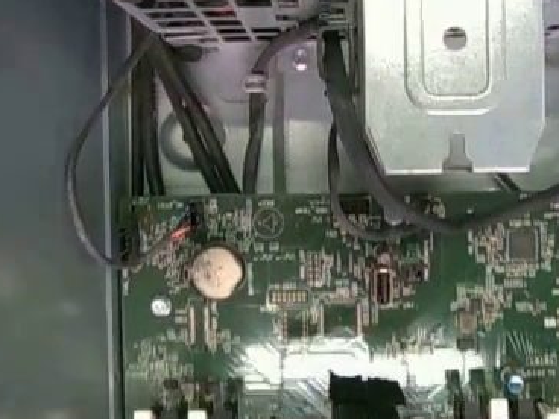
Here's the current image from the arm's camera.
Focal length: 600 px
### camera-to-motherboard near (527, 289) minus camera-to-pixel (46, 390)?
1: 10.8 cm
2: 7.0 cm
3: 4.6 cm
3

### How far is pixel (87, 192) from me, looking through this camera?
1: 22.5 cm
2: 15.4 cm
1

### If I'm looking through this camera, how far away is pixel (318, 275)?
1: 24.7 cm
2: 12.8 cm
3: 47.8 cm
1

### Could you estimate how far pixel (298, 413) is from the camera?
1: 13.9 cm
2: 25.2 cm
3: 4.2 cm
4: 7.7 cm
2

